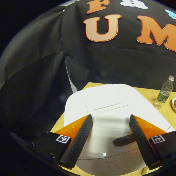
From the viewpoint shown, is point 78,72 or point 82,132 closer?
point 82,132

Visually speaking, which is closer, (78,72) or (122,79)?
(122,79)

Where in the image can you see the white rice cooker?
(110, 110)

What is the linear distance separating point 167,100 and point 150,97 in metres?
0.140

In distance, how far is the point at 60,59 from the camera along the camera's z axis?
0.736m

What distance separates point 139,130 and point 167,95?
371 mm

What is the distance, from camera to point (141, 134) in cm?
6.7

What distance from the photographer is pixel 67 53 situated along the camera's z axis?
743mm

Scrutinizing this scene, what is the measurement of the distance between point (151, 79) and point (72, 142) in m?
0.661

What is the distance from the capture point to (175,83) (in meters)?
0.332

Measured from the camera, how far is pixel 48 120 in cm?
66.3

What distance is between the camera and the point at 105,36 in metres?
0.460

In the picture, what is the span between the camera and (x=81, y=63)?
0.780 meters

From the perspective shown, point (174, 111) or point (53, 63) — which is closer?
point (174, 111)

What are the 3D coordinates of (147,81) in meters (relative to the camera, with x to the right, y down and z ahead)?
(0.466, -0.063, 0.489)

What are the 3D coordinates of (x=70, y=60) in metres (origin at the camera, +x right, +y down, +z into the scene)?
(-0.202, -0.328, 0.788)

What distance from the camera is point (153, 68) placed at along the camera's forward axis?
0.401 m

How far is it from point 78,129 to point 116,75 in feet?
1.957
